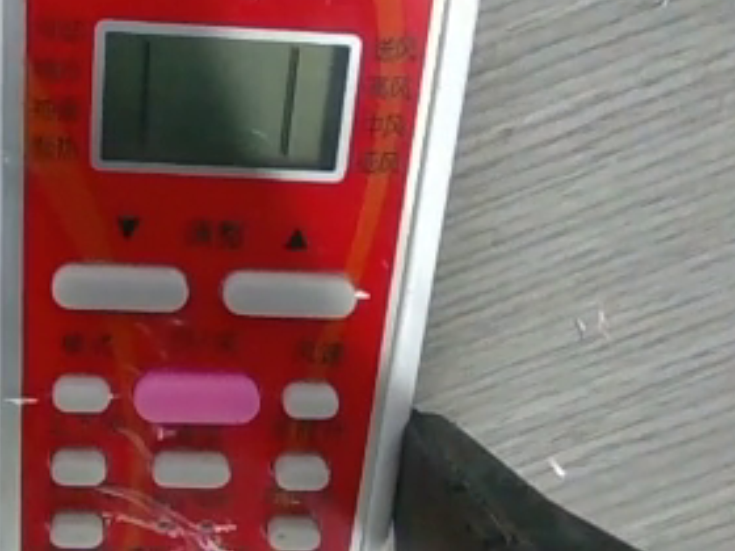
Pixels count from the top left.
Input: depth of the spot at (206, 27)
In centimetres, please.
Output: 11.3cm
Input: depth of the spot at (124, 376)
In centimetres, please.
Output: 12.5cm
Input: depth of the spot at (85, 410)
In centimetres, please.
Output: 12.6cm
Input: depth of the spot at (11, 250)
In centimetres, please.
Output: 11.8cm
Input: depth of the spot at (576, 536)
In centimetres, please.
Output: 10.2cm
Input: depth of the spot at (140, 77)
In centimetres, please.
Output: 11.4cm
